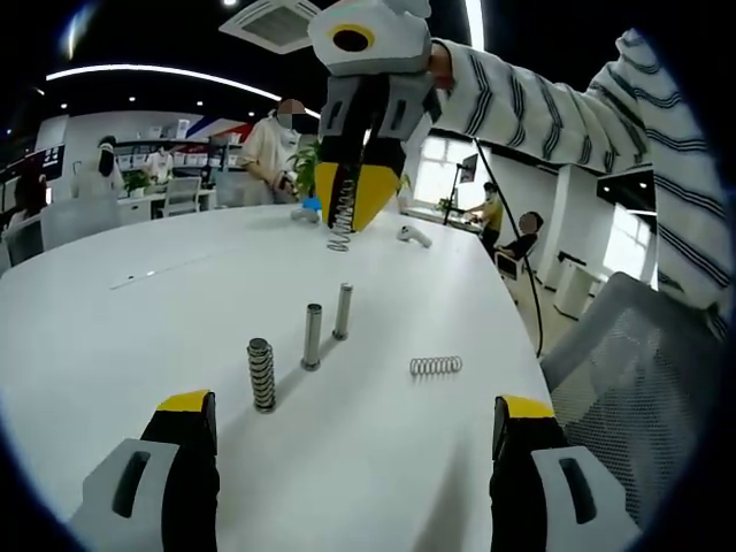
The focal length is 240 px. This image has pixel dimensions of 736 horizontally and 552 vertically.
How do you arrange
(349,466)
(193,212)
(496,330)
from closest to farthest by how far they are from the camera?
(349,466)
(496,330)
(193,212)

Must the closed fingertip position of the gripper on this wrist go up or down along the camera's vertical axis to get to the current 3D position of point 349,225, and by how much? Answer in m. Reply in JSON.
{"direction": "up", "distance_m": 0.101}

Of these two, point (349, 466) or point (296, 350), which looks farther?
point (296, 350)

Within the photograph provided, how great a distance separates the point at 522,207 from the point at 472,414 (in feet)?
18.349

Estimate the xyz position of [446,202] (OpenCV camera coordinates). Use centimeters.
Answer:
(134.6, -132.2, 355.3)

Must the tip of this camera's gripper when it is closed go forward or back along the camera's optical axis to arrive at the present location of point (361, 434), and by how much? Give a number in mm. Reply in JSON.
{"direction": "forward", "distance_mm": 29}

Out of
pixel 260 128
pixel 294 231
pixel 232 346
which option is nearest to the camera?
pixel 232 346

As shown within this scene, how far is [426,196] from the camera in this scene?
16.139 feet

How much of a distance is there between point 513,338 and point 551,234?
471.8 cm

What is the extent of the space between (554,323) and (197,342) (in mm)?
3378

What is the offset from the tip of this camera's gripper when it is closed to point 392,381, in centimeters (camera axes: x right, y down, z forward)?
(2.3, 2.5, 8.5)

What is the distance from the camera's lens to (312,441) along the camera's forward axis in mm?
133

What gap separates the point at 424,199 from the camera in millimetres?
4940

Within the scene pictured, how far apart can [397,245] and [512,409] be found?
67.4 cm

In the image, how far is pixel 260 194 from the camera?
137.5 cm

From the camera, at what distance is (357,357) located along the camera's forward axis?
8.87 inches

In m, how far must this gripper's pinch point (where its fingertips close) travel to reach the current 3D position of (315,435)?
0.058

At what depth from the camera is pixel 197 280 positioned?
0.307 m

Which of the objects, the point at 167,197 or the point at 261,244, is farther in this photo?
the point at 167,197

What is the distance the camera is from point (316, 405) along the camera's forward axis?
0.163m

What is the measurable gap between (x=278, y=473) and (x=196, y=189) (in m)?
3.292

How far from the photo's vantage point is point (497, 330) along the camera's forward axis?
0.314 metres

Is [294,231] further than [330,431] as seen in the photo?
Yes

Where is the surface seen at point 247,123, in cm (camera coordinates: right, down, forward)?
(-272.7, -386.6, 436.6)

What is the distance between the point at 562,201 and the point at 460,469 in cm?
490.6

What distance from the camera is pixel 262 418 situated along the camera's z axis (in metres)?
0.140

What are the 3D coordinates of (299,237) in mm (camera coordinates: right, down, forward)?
(-171, -132, 638)
